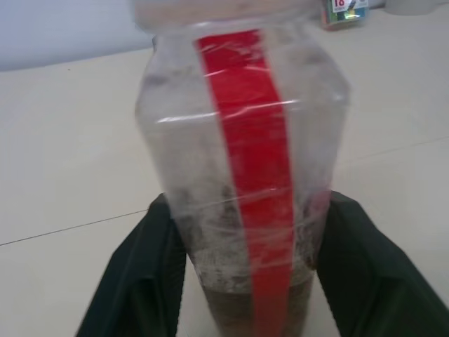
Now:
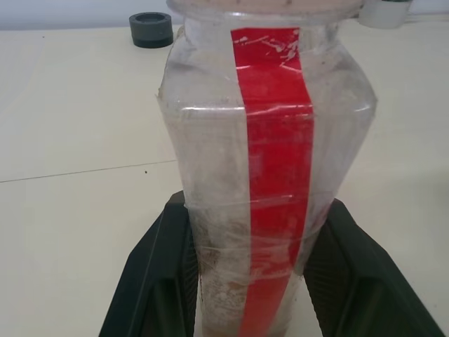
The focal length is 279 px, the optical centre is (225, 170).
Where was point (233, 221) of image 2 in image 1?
moved
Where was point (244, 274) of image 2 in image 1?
moved
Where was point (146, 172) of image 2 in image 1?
hidden
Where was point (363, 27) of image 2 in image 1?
[392, 16]
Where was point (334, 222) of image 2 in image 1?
on the gripper
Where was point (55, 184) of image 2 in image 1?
[104, 241]
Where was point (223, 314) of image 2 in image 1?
moved
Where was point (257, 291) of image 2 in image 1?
on the gripper
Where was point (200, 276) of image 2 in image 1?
on the gripper
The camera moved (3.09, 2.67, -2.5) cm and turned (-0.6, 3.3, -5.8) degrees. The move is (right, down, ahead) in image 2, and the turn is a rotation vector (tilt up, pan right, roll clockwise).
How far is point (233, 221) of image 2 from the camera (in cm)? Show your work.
Same point in image 1: it moved, so can't triangulate
Depth by eye ~ 6.1 cm
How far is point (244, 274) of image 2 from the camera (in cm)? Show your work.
Same point in image 1: it moved, so can't triangulate
Depth by eye ~ 6.7 cm
